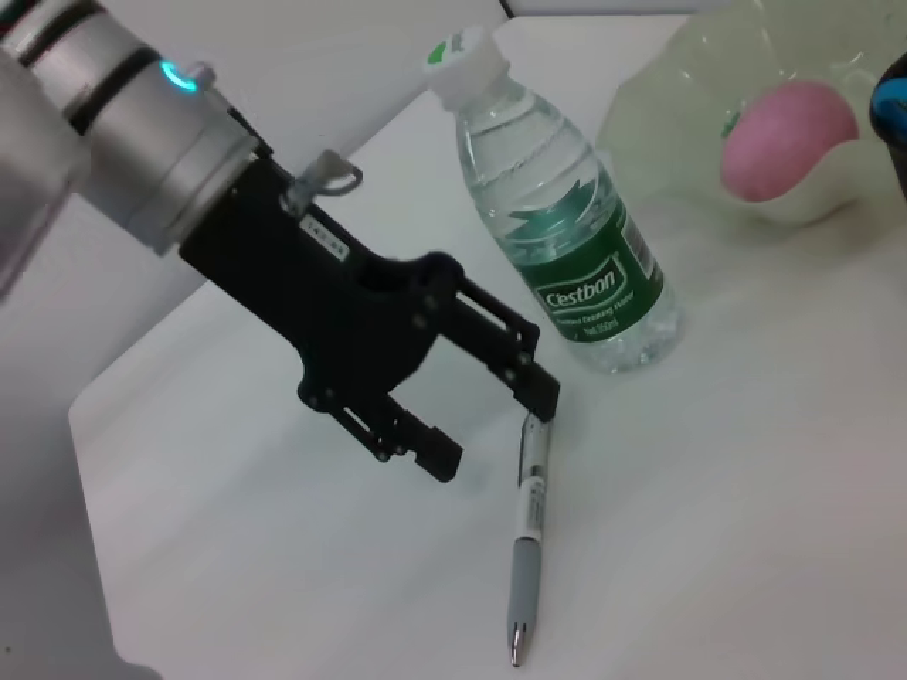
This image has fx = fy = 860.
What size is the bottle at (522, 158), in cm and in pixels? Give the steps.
True size ≈ 17.9 cm
Opposite edges: (450, 38), (645, 363)
Size in pixels = √((645 − 450)² + (363 − 38)²) = 379 px
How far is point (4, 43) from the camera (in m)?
0.29
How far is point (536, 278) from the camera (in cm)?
39.6
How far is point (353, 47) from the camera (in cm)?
87.8
